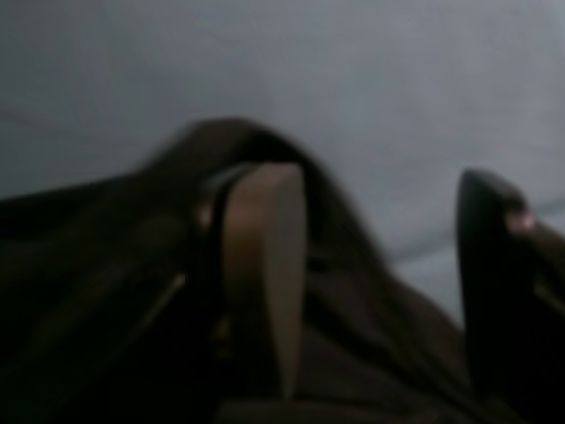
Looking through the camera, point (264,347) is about 9.7 centimetres away.
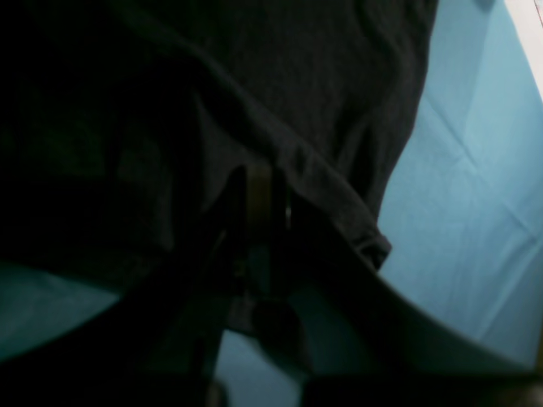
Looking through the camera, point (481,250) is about 45.0 centimetres away.
